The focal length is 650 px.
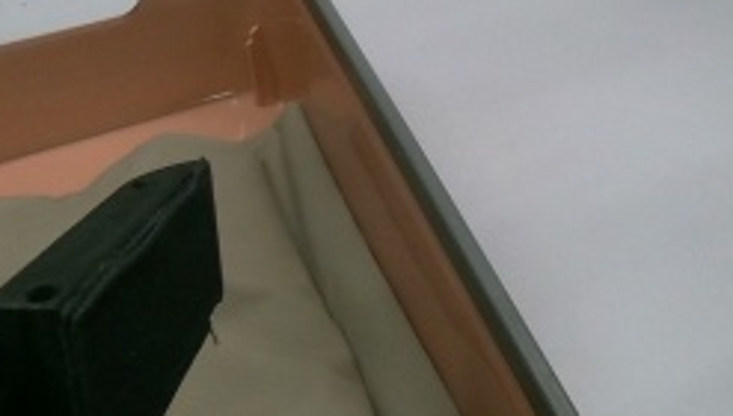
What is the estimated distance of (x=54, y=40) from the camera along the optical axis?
24.9cm

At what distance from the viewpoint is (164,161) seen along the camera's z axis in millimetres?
228

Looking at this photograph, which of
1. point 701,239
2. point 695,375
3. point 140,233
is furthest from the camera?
point 701,239

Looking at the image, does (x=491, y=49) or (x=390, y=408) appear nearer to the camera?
(x=390, y=408)

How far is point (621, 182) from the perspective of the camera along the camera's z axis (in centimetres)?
26.4

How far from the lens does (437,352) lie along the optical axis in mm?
188

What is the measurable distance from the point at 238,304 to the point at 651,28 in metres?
0.251

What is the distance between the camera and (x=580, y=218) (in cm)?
25.5

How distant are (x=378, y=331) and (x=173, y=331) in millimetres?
122

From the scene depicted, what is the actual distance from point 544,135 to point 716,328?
104 mm

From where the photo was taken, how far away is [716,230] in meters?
0.250

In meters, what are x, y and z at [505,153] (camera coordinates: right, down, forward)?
(0.061, -0.024, 0.275)

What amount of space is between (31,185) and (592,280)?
0.225 meters

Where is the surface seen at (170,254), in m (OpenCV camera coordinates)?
(-0.023, 0.005, 0.080)

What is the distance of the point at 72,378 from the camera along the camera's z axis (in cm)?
6.4

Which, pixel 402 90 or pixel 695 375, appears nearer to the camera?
pixel 695 375

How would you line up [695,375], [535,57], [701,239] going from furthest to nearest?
[535,57], [701,239], [695,375]

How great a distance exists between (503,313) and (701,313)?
0.133 m

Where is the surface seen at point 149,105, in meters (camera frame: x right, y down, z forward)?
(-0.092, -0.044, 0.282)

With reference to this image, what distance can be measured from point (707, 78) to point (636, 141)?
6.0cm

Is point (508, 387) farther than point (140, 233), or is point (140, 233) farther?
point (508, 387)

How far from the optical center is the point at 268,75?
277 mm

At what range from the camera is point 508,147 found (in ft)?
0.910
